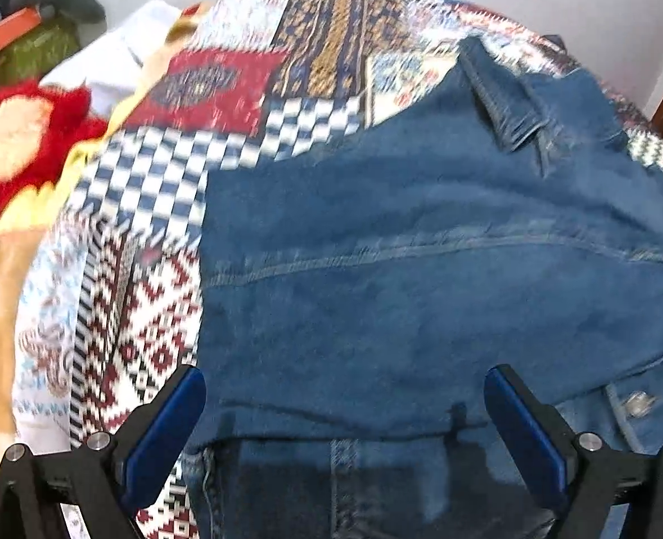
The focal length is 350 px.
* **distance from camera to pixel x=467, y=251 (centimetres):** 18.8
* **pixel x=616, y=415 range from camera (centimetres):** 11.7
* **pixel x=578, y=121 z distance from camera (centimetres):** 23.6
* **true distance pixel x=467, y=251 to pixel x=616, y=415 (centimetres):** 12.7
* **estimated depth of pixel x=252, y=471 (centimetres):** 14.1
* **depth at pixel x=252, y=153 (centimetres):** 27.4
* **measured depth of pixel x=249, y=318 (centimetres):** 18.4
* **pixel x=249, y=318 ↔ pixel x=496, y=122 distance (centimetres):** 22.0
